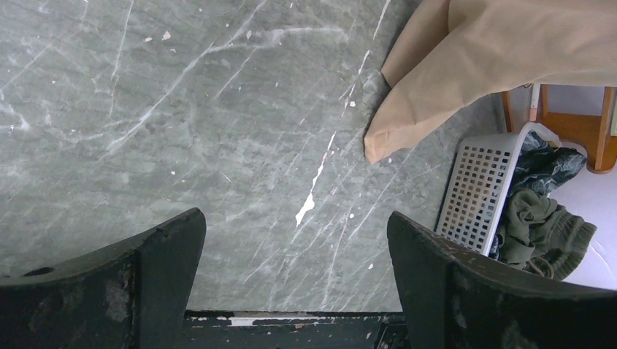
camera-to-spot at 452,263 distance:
8.4 cm
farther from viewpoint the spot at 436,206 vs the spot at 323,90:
the spot at 436,206
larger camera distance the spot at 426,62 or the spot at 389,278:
the spot at 389,278
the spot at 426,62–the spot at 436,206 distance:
28.6 cm
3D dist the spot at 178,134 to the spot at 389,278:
40.4 cm
